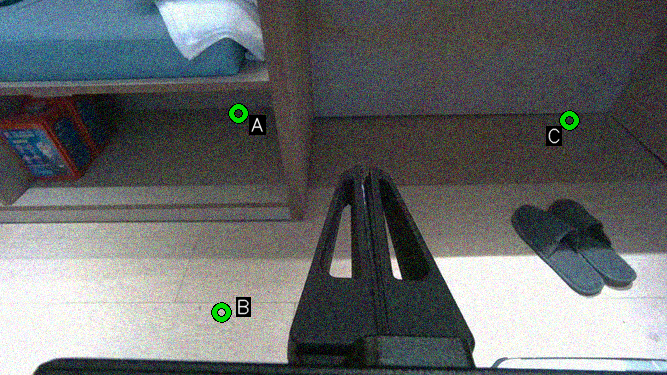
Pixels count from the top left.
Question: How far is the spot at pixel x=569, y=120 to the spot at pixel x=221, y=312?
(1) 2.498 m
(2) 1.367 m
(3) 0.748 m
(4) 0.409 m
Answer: 2

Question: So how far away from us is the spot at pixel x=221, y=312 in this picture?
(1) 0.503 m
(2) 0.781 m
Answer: 2

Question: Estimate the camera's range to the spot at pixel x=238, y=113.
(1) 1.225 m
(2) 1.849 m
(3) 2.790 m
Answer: 1

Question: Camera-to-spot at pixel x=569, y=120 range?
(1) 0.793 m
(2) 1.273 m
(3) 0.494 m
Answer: 2

